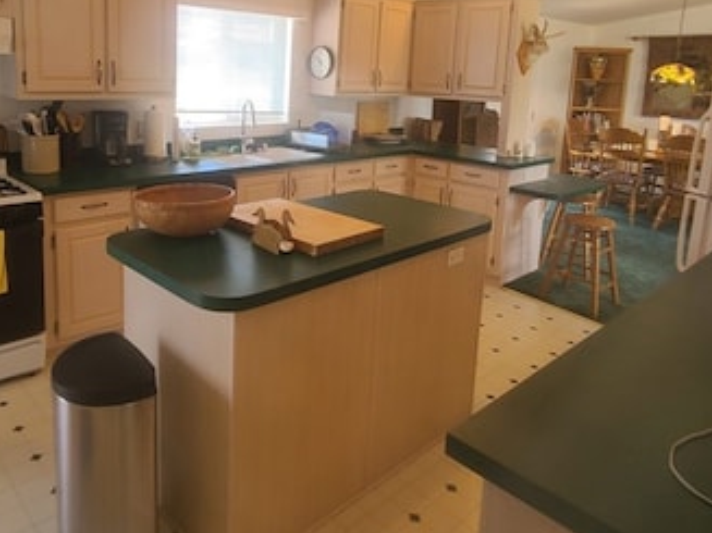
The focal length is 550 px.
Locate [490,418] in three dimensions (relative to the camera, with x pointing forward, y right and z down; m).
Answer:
(1.19, 0.25, 0.28)

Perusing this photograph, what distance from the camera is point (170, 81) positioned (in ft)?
10.3

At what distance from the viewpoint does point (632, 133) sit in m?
6.76

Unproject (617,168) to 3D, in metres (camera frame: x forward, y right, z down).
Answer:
(7.15, 3.18, -1.30)

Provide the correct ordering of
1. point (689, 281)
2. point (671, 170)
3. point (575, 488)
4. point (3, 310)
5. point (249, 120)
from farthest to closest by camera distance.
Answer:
point (671, 170) > point (249, 120) > point (3, 310) > point (689, 281) > point (575, 488)

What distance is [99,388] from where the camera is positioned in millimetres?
1547

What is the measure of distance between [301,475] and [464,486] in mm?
732

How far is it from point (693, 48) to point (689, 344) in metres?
7.30

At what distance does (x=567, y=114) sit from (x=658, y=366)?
732 centimetres

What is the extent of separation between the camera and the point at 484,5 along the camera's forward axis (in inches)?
161

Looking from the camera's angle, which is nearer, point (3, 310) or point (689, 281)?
point (689, 281)

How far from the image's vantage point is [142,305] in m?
1.84

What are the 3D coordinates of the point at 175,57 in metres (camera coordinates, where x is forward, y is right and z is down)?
(3.12, -1.12, -1.29)

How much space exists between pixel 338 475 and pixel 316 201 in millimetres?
1077

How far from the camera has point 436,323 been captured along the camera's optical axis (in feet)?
7.56

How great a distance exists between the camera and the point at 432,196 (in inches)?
176

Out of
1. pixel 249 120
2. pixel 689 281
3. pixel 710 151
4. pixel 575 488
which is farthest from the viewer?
pixel 249 120

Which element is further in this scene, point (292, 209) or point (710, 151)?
point (710, 151)

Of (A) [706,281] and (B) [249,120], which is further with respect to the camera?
(B) [249,120]

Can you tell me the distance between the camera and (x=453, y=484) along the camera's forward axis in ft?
7.73

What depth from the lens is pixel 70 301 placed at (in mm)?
2754

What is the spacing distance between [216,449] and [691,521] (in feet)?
3.85

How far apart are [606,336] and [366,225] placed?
81 cm
